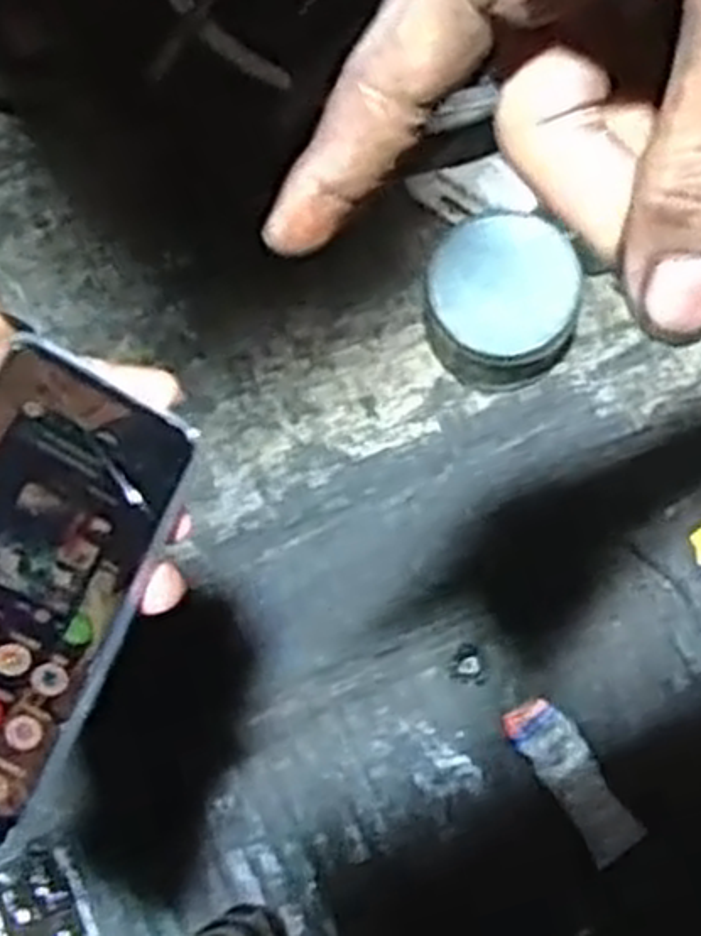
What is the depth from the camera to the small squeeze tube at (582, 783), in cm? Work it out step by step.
Edges: (522, 703), (624, 853)
Actual size across the view ≈ 13.1 cm
Size in the image = sqrt((624 - 522)^2 + (853 - 703)^2) = 181 px
Focal length ≈ 1300 px
Distance = focal length * actual size / size in the image = 1300 * 13.1 / 181 = 94.1 cm
